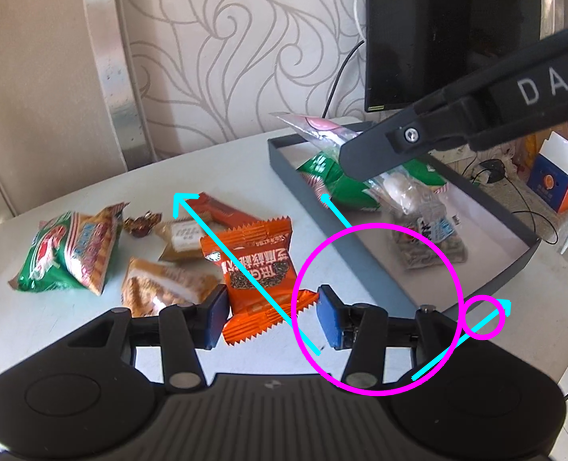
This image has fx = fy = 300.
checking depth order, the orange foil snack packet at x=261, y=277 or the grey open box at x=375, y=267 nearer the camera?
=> the orange foil snack packet
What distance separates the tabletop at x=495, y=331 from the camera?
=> around 19.1 cm
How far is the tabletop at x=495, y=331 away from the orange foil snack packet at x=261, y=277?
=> around 20.0 cm
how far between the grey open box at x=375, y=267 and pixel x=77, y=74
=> around 51.6 cm
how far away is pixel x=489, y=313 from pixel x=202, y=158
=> around 42.4 cm
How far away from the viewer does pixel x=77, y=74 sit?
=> around 35.5 cm
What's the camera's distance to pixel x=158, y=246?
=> around 29.2 cm
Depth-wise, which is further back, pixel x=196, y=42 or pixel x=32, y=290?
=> pixel x=196, y=42
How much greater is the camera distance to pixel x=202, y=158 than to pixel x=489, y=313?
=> around 23.6 cm
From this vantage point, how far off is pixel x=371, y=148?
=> around 10.5 cm
